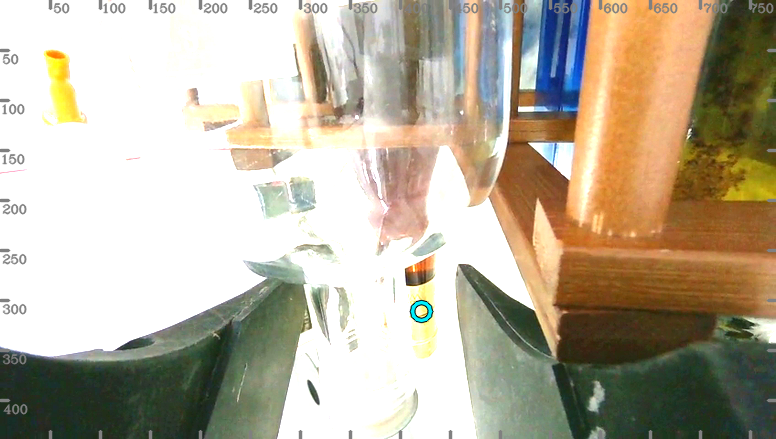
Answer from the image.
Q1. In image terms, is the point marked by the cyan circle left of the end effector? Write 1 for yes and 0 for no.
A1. 0

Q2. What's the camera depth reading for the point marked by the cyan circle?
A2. 0.254 m

